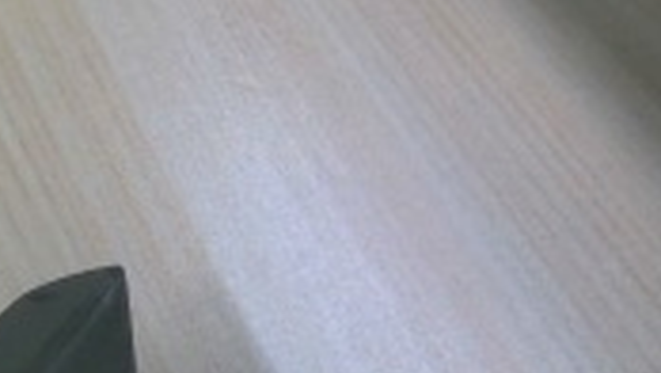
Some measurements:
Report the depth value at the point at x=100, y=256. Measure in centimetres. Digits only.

12

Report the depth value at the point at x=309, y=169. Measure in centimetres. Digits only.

12

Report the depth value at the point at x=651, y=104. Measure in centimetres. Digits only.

13

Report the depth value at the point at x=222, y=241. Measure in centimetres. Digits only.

12

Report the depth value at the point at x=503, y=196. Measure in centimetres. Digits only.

12

